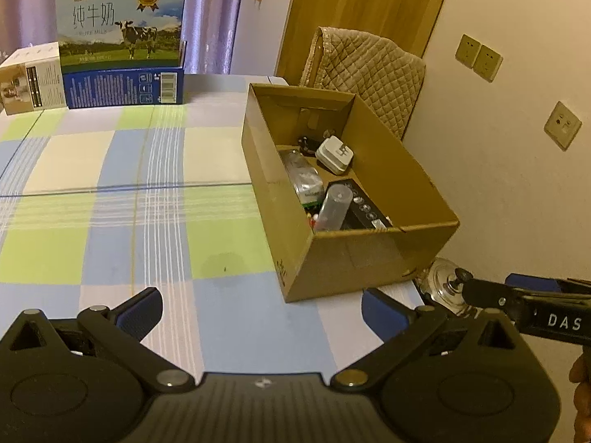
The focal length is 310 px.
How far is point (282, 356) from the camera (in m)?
0.323
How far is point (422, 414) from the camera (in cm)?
4.4
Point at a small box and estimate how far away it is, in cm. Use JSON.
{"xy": [32, 80], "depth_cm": 50.4}
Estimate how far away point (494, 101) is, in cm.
62.6
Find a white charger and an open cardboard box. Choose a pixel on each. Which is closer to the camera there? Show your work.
White charger: at (335, 155), depth ≈ 54.8 cm
Open cardboard box: at (357, 260), depth ≈ 33.0 cm
Compare the depths: 33.0 < 54.8
Closer: open cardboard box
